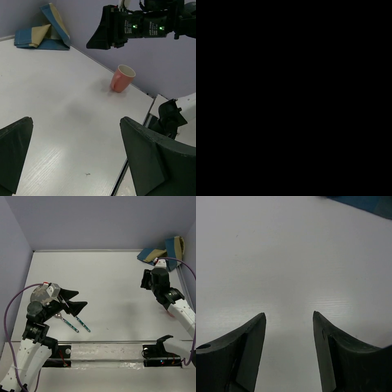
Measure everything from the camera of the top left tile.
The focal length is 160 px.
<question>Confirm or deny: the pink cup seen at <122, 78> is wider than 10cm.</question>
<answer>No.</answer>
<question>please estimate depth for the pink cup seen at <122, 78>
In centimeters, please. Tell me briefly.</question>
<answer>66cm from the camera.</answer>
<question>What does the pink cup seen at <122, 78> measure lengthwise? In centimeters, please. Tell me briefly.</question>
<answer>around 12cm</answer>
